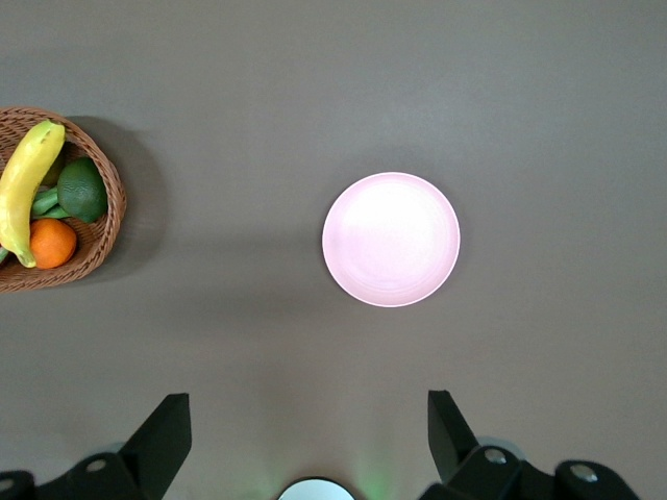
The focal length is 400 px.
Do you know how wide the pink plate is in centimetres? Tell me briefly.

Something like 20 centimeters.

